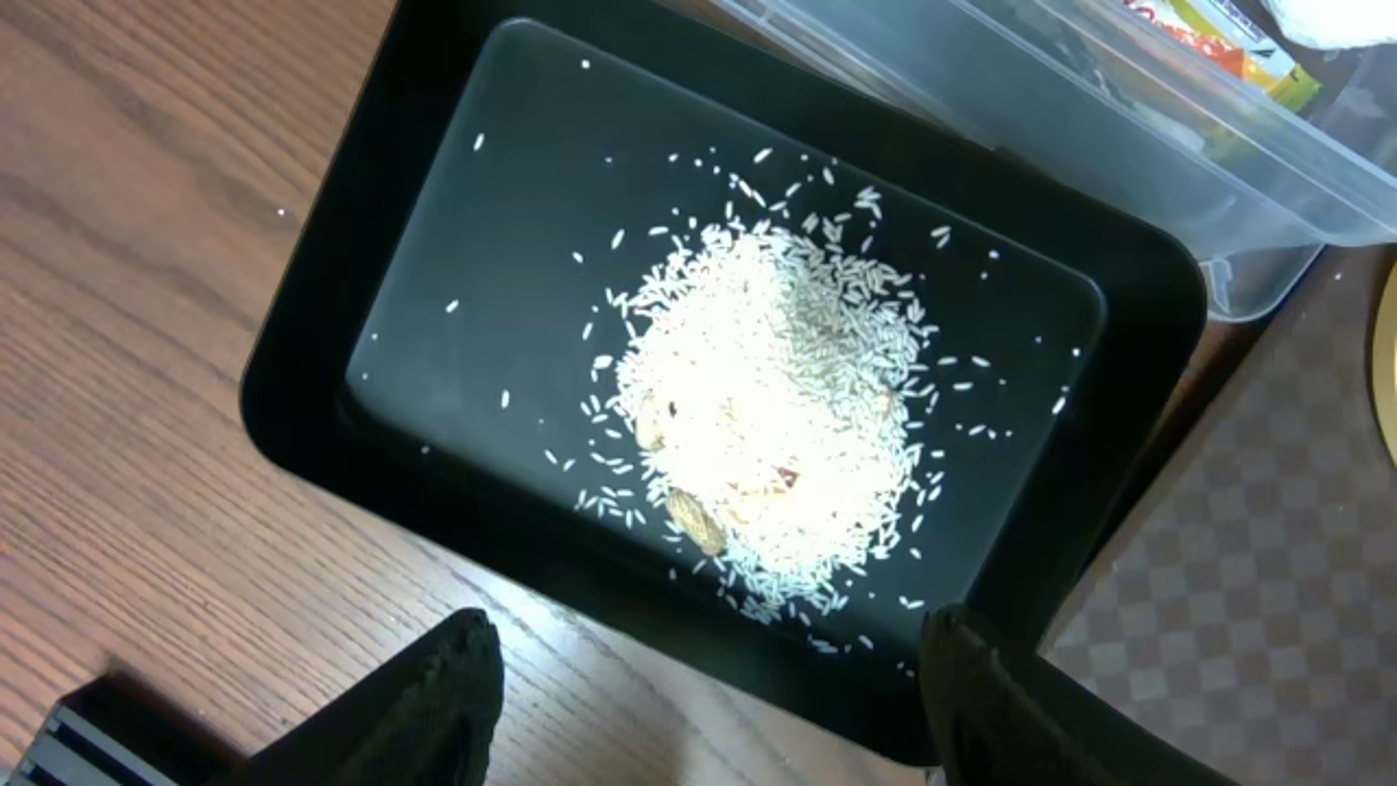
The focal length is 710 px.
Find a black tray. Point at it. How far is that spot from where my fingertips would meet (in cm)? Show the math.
Where the fingertips would meet: pixel (697, 645), depth ≈ 9.5 cm
Black tray: pixel (607, 88), depth ≈ 25.8 cm
Forward = object depth - fingertip depth = 25.8 - 9.5 = 16.3 cm
Right of the fingertips ≈ -3.4 cm
Down from the fingertips ≈ -14.6 cm
Straight-line distance = √(forward² + right² + down²) = √(16.3² + (-3.4)² + (-14.6)²) = 22.1 cm
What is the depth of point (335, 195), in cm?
23.5
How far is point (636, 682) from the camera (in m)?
0.274
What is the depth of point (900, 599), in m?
0.264
